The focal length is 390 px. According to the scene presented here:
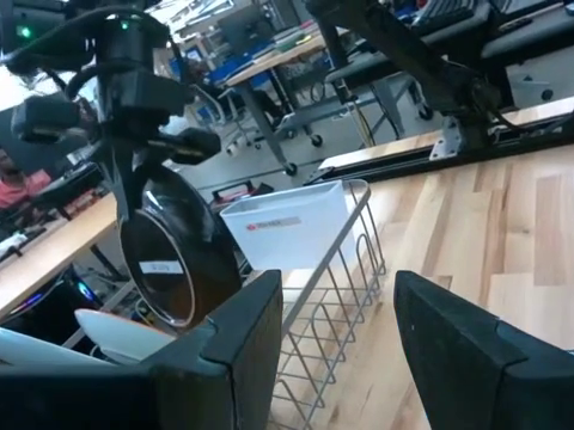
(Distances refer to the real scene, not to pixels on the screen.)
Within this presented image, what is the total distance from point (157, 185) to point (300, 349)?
0.260 metres

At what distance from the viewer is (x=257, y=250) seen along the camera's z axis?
55.6cm

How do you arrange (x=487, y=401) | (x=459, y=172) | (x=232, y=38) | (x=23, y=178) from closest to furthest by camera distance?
(x=487, y=401), (x=459, y=172), (x=23, y=178), (x=232, y=38)

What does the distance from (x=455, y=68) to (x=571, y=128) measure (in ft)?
0.627

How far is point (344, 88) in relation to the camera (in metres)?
1.226

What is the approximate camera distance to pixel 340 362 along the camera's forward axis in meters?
0.433

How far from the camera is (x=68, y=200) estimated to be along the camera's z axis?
2.765 metres

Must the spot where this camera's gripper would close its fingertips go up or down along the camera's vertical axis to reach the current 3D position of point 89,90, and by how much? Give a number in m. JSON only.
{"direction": "up", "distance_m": 0.143}

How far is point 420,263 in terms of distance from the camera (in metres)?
0.507

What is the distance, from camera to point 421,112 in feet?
10.330

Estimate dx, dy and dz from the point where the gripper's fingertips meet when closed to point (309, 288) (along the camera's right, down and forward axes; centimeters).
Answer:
(0.5, 4.4, 23.1)

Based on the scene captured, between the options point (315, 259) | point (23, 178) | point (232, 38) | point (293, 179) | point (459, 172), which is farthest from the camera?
point (232, 38)

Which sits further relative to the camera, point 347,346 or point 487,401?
point 347,346

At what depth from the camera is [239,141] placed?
5.168 metres

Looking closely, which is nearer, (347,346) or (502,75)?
(347,346)

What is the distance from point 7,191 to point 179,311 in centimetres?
305.1

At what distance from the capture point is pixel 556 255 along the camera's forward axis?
41.0 centimetres

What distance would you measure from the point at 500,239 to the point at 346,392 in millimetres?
268

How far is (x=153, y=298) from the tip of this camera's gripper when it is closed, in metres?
0.349

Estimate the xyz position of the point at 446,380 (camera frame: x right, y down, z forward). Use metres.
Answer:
(0.032, 0.033, 0.074)

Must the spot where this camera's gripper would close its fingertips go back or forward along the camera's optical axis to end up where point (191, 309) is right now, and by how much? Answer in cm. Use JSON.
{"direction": "forward", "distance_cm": 25.1}

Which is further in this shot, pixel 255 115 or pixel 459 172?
pixel 255 115

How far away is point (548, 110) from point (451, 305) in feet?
2.457

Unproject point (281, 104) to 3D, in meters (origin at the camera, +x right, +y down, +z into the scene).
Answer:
(-0.048, -1.063, 3.744)

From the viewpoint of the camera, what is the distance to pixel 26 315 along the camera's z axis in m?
2.114

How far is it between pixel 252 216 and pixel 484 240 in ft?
0.992

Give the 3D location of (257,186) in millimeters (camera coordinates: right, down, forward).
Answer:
(-191, -185, 2581)
